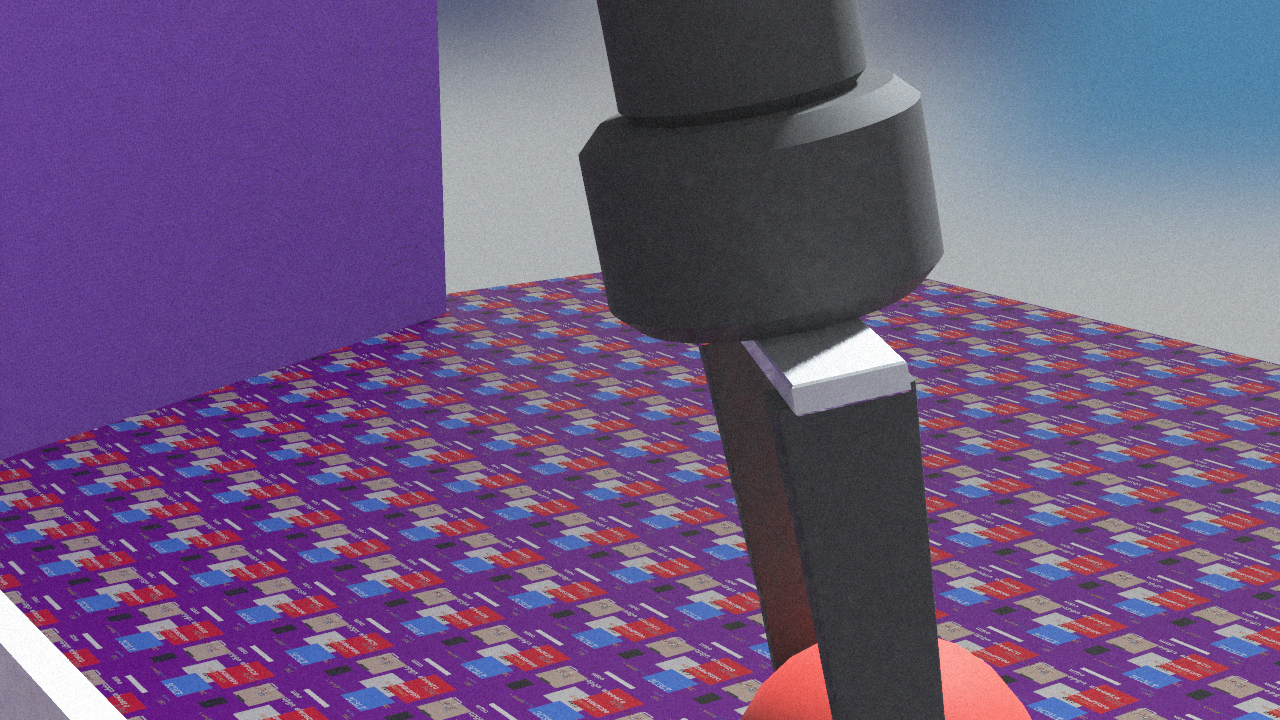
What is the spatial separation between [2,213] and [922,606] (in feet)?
13.673

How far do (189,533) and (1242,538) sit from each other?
83.16 inches

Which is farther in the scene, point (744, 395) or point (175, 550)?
point (175, 550)

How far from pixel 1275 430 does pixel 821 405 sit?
4422 millimetres

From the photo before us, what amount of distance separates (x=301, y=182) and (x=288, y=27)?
16.35 inches

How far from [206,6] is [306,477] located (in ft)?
4.282

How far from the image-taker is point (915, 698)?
0.375 meters

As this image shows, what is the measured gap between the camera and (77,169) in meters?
4.419

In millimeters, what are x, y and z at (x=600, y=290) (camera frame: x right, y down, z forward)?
(-127, -223, 6074)

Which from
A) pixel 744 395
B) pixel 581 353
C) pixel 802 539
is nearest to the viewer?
pixel 802 539

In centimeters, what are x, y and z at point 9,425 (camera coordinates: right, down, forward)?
(-144.3, 15.0, 433.5)

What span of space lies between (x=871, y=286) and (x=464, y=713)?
270.9cm

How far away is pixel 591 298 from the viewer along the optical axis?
5959 millimetres

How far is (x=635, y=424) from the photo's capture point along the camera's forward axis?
180.35 inches

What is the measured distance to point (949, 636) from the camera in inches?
129.64

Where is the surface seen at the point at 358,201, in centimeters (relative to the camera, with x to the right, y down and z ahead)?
(-79.3, -44.6, 533.2)

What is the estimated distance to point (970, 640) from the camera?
3275mm

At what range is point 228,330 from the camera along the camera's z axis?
4.932 metres

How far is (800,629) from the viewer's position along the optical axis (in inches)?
18.34

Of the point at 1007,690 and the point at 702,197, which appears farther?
the point at 1007,690

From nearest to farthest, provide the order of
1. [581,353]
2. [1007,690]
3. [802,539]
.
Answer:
[802,539], [1007,690], [581,353]

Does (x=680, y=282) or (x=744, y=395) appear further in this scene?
(x=744, y=395)

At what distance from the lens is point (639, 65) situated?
1.220ft
